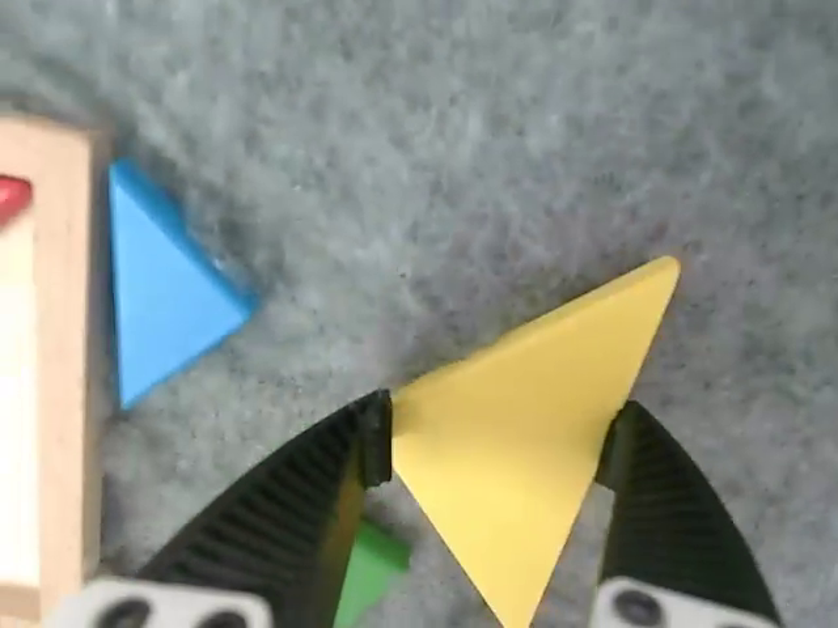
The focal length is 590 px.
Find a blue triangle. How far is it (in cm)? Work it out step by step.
Pixel: (159, 295)
Edge pixels: (114, 284), (224, 279)
Size in pixels = √((224 − 114)² + (284 − 279)²) = 110 px
True size ≈ 1.9 cm
Depth = focal length × true size / size in pixels = 590 × 1.9 / 110 = 10.2 cm
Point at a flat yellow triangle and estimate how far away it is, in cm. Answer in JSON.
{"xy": [524, 446], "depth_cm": 11.8}
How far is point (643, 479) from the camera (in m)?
0.096
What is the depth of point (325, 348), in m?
0.122
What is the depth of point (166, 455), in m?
0.131
